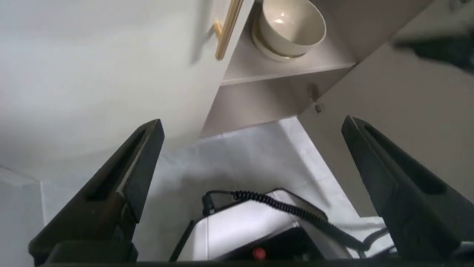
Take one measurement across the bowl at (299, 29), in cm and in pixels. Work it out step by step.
Actual size: about 15.5 cm
Endpoints: (256, 29), (326, 29)
Apparent size = 326 - 256 = 70 px
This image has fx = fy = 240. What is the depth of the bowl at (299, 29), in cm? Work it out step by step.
Depth = focal length * actual size / apparent size = 240 * 15.5 / 70 = 53.1 cm
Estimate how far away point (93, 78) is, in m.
0.336
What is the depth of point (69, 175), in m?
0.670
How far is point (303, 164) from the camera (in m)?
0.973
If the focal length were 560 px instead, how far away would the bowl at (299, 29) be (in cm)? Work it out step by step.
Depth = focal length * actual size / apparent size = 560 * 15.5 / 70 = 124.0 cm
